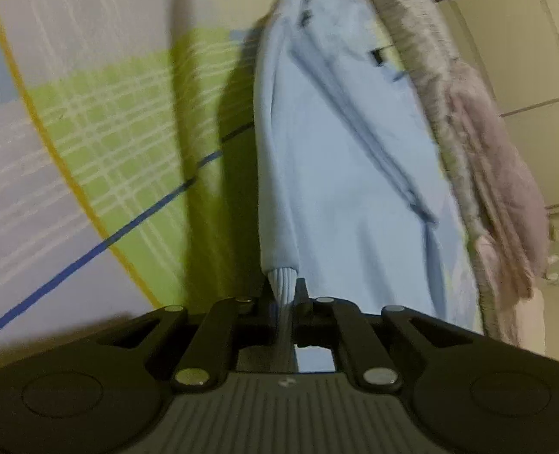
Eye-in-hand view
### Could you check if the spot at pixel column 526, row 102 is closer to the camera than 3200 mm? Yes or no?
Yes.

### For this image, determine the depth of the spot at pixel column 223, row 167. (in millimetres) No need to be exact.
167

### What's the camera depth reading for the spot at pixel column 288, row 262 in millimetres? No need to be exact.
130

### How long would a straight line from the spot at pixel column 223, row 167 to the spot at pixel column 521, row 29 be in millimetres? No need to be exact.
2312

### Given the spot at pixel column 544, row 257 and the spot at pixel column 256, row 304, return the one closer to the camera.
spot at pixel column 256, row 304

